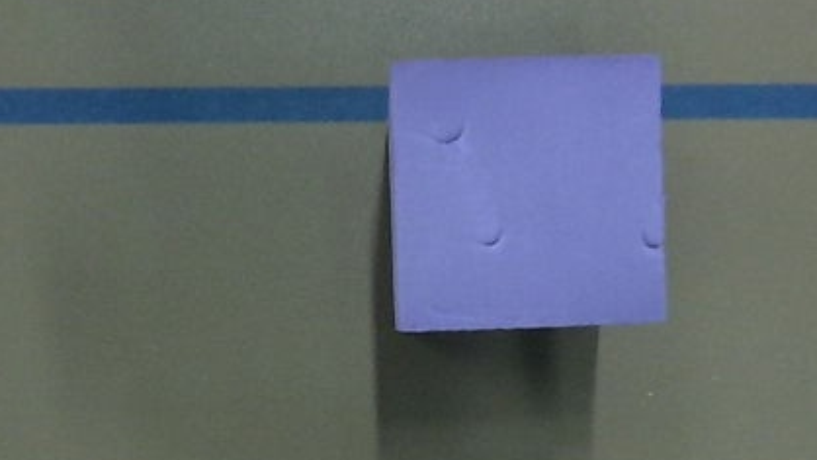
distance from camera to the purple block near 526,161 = 8.0 inches
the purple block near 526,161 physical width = 2.4 inches
